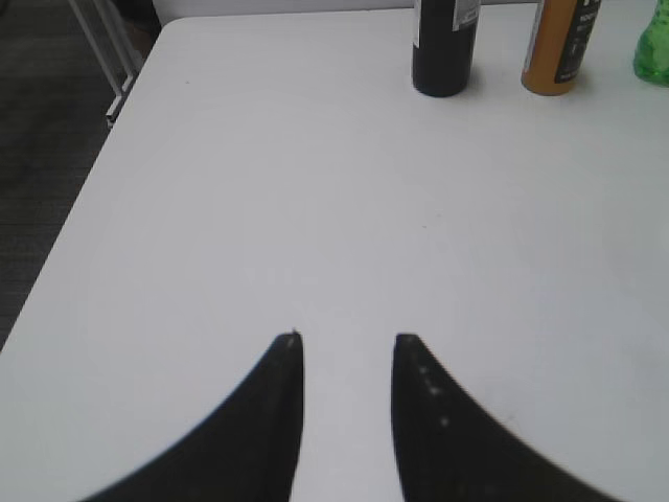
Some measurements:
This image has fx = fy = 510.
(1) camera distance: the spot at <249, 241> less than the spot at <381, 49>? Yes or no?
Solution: yes
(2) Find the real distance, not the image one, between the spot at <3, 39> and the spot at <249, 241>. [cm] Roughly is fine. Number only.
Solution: 227
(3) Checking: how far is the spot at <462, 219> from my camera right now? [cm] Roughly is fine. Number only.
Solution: 42
